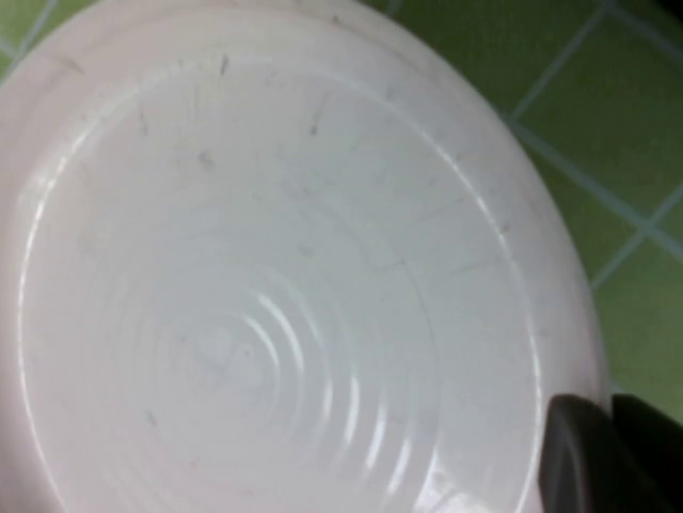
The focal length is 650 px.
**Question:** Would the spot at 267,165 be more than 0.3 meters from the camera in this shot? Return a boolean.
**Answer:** False

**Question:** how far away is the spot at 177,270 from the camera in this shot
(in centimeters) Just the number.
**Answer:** 17.4

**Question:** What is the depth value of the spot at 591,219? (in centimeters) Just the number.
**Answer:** 18.3

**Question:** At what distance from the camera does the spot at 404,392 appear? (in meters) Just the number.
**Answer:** 0.158

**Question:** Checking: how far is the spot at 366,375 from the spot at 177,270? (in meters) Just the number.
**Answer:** 0.058

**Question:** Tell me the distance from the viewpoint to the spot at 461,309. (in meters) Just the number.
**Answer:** 0.152

